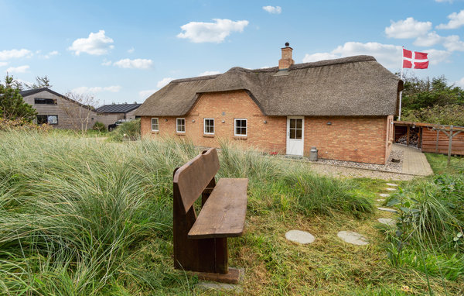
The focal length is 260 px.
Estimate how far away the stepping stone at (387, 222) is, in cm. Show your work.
Edges: (377, 220), (395, 222)
Real span ≈ 26.3 cm
Span in the image = sqrt((395 - 377)^2 + (222 - 220)^2) = 18 px
Depth = focal length * real span / span in the image = 260 * 26.3 / 18 = 379.9 cm
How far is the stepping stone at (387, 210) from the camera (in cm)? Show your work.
Edges: (377, 208), (397, 211)
Real span ≈ 33.8 cm
Span in the image = sqrt((397 - 377)^2 + (211 - 208)^2) = 20 px
Depth = focal length * real span / span in the image = 260 * 33.8 / 20 = 439.4 cm
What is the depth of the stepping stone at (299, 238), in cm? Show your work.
Edges: (285, 234), (314, 240)
Real span ≈ 38.8 cm
Span in the image = sqrt((314 - 285)^2 + (240 - 234)^2) = 30 px
Depth = focal length * real span / span in the image = 260 * 38.8 / 30 = 336.3 cm
